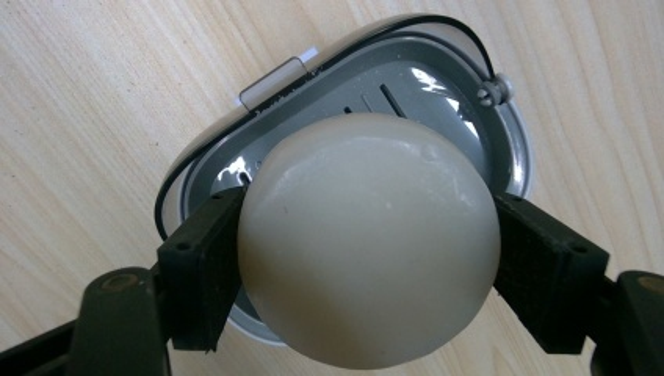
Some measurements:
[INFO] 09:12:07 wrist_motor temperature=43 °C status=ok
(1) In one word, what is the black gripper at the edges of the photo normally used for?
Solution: Grasping
(2) What depth does the camera see the spot at pixel column 88, row 58 at? [millimetres] Tell me briefly.
Solution: 145 mm, roughly.
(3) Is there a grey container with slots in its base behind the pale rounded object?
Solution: Yes, a grey container with slots in its base is partly visible behind it.
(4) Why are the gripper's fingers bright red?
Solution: The gripper's fingers are actually black, not bright red.
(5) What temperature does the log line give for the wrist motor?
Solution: The log line gives a wrist motor temperature of 43 °C.
(6) Let me know the depth of the oval grey soap dish at column 447, row 94. [millimetres] Tell me briefly.
Solution: Looks like 140 mm.
(7) How far does the camera sit from the spot at pixel column 32, row 83? [millimetres] Tell me briefly.
Solution: I'd estimate 146 mm.
(8) How far is the rounded cream-white soap bar at column 367, row 235 away from the oval grey soap dish at column 447, row 94? [millimetres] Tell me briefly.
Solution: Around 90 mm.
